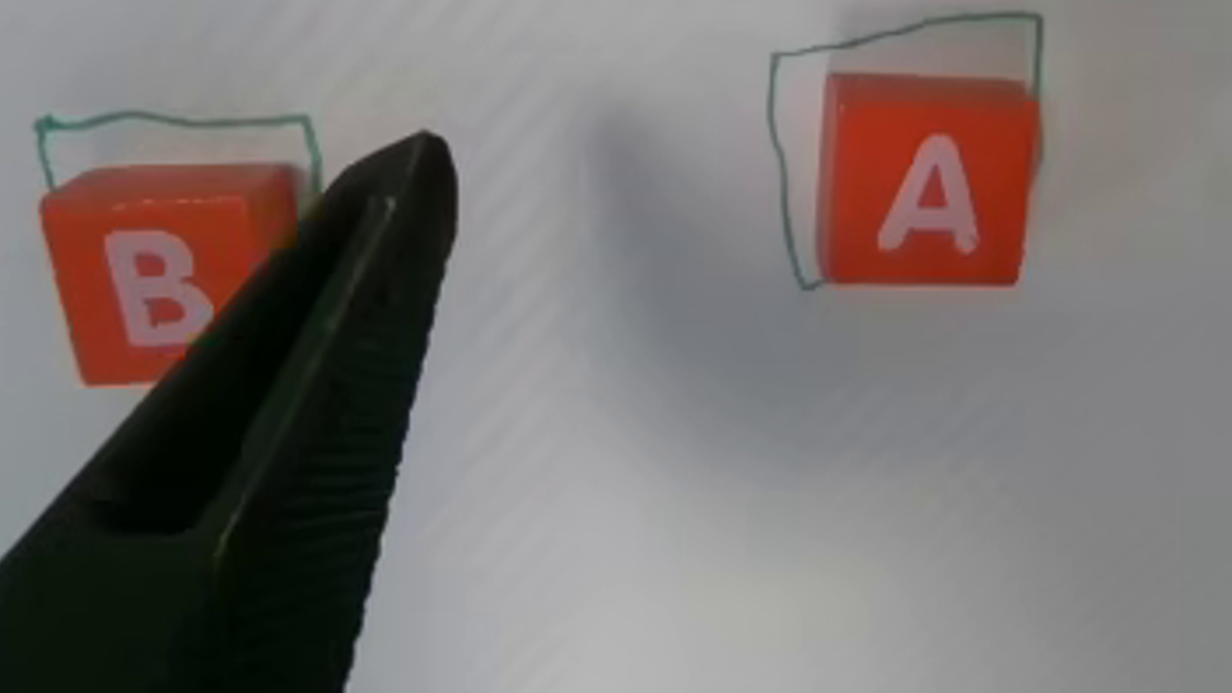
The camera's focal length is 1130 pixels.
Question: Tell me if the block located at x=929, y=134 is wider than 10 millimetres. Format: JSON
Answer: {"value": true}

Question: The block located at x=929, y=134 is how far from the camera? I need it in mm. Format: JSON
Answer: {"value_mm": 163}

